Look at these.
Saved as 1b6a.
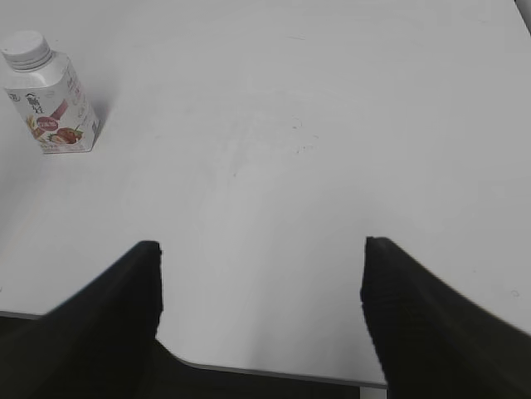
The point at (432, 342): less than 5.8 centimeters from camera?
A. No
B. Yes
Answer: A
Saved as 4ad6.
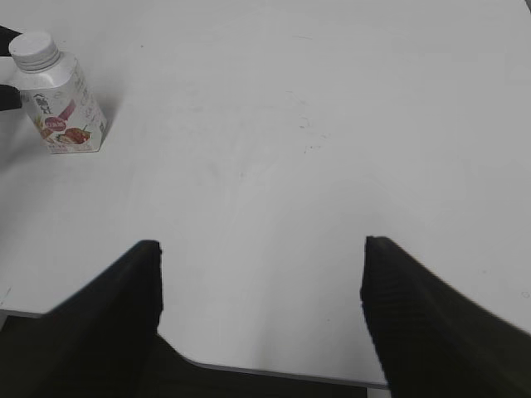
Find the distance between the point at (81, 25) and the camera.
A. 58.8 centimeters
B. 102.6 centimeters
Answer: A
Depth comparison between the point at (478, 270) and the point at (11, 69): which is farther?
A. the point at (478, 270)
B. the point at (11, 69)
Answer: B
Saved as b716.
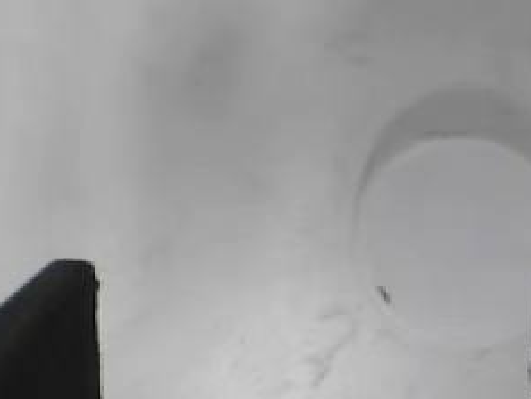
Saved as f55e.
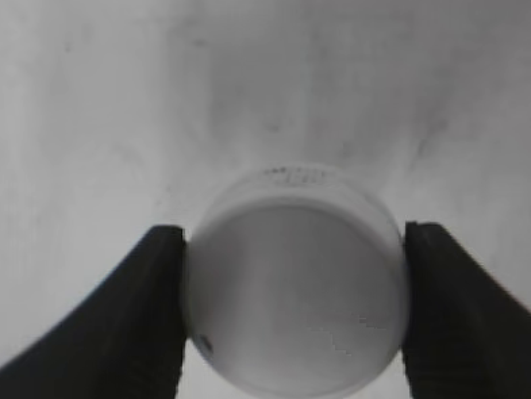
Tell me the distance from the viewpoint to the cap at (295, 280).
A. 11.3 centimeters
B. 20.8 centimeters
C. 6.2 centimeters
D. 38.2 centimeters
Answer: A
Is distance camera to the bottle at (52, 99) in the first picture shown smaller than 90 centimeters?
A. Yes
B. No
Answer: A
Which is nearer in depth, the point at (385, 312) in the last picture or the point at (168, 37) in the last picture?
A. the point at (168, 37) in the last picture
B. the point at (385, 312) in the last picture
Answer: B
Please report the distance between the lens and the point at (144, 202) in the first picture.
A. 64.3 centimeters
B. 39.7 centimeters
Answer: B
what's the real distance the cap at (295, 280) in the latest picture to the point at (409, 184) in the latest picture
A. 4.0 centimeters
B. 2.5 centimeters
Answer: A
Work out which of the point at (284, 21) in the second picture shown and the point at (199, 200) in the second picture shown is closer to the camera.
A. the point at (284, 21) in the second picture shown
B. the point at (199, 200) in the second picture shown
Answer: B
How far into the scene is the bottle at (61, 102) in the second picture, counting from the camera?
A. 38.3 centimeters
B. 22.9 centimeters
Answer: A
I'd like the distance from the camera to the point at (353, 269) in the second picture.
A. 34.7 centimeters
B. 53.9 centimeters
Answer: A
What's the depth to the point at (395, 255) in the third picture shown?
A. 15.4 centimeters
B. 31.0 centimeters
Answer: A
